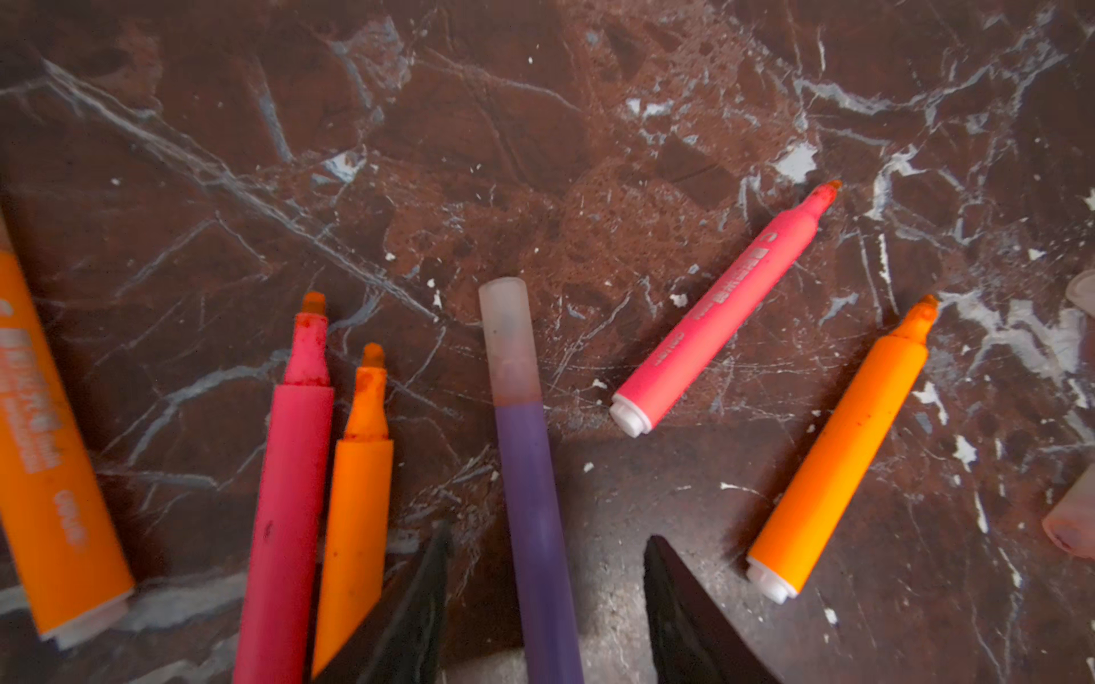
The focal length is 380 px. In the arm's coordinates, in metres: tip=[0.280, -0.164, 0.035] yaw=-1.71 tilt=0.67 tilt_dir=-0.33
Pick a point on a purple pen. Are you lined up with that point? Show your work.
Purple pen: pixel (534, 503)
Where the gripper would land, going straight down: (534, 543)
Offset right in the picture ≈ 0.000 m
Offset up in the picture ≈ 0.010 m
Picture right, in the arm's axes = (cos(yaw), sin(yaw)) = (cos(-1.71), sin(-1.71)) = (-0.139, -0.990)
Picture up, in the arm's axes = (-sin(yaw), cos(yaw)) = (0.990, -0.139)
Move = offset right · picture right + offset up · picture up = 0.000 · (-0.139, -0.990) + 0.010 · (0.990, -0.139) = (0.010, -0.001) m
Target = tip + move = (0.280, -0.164) + (0.010, -0.001) = (0.290, -0.165) m
Length of the move = √(0.010² + (-0.001)²) = 0.010 m
Lined up (within 0.02 m)? 0.010 < 0.02, so yes
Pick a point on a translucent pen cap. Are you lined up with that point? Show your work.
Translucent pen cap: pixel (508, 338)
Where the gripper would land, going straight down: (534, 543)
Offset right in the picture ≈ -0.009 m
Offset up in the picture ≈ 0.055 m
Picture right, in the arm's axes = (cos(yaw), sin(yaw)) = (cos(-1.71), sin(-1.71)) = (-0.139, -0.990)
Picture up, in the arm's axes = (-sin(yaw), cos(yaw)) = (0.990, -0.139)
Move = offset right · picture right + offset up · picture up = -0.009 · (-0.139, -0.990) + 0.055 · (0.990, -0.139) = (0.056, 0.001) m
Target = tip + move = (0.280, -0.164) + (0.056, 0.001) = (0.336, -0.163) m
Length of the move = √(0.056² + 0.001²) = 0.056 m
Lined up (within 0.02 m)? 0.056 ≥ 0.02, so no
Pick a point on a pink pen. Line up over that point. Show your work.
Pink pen: pixel (290, 473)
Where the gripper would land, going straight down: (534, 543)
Offset right in the picture ≈ -0.065 m
Offset up in the picture ≈ 0.019 m
Picture right, in the arm's axes = (cos(yaw), sin(yaw)) = (cos(-1.71), sin(-1.71)) = (-0.139, -0.990)
Picture up, in the arm's axes = (-sin(yaw), cos(yaw)) = (0.990, -0.139)
Move = offset right · picture right + offset up · picture up = -0.065 · (-0.139, -0.990) + 0.019 · (0.990, -0.139) = (0.028, 0.062) m
Target = tip + move = (0.280, -0.164) + (0.028, 0.062) = (0.308, -0.102) m
Length of the move = √(0.028² + 0.062²) = 0.068 m
Lined up before moving (within 0.02 m)? 0.068 ≥ 0.02, so no
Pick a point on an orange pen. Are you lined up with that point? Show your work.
Orange pen: pixel (355, 503)
Where the gripper would land, going straight down: (534, 543)
Offset right in the picture ≈ -0.048 m
Offset up in the picture ≈ 0.011 m
Picture right, in the arm's axes = (cos(yaw), sin(yaw)) = (cos(-1.71), sin(-1.71)) = (-0.139, -0.990)
Picture up, in the arm's axes = (-sin(yaw), cos(yaw)) = (0.990, -0.139)
Move = offset right · picture right + offset up · picture up = -0.048 · (-0.139, -0.990) + 0.011 · (0.990, -0.139) = (0.018, 0.046) m
Target = tip + move = (0.280, -0.164) + (0.018, 0.046) = (0.298, -0.118) m
Length of the move = √(0.018² + 0.046²) = 0.049 m
Lined up (within 0.02 m)? 0.049 ≥ 0.02, so no
